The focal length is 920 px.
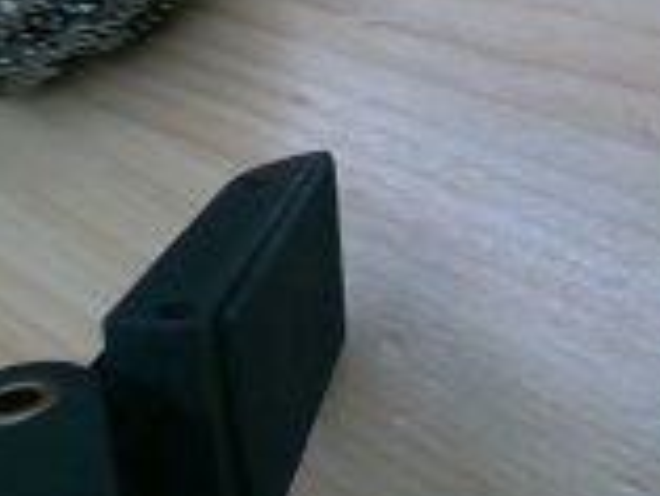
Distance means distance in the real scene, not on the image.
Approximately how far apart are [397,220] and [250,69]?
0.032m

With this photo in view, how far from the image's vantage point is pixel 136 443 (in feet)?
0.234

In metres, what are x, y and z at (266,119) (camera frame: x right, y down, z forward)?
(-0.008, -0.018, 0.128)

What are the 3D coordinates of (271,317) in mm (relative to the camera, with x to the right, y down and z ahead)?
(-4, 5, 77)

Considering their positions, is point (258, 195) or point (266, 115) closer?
point (258, 195)

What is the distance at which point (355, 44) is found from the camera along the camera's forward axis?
0.432 ft

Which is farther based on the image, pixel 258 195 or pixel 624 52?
pixel 624 52

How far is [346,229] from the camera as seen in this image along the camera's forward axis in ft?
0.392

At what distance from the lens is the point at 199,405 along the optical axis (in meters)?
0.069

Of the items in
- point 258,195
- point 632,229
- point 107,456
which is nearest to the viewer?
point 107,456

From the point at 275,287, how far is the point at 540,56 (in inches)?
2.59

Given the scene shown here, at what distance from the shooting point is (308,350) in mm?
86

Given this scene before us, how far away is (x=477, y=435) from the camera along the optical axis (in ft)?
0.345

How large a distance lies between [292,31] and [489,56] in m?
0.029

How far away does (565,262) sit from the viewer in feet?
0.367

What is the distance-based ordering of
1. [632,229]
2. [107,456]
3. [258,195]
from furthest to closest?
[632,229] > [258,195] > [107,456]

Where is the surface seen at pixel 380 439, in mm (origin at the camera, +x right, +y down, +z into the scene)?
(6, 22, 107)

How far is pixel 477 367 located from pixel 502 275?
0.040 feet

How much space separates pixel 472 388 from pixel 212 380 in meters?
0.047

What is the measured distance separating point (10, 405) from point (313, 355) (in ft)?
0.090

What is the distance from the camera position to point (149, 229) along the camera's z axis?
4.90 inches

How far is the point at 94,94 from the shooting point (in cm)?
13.5
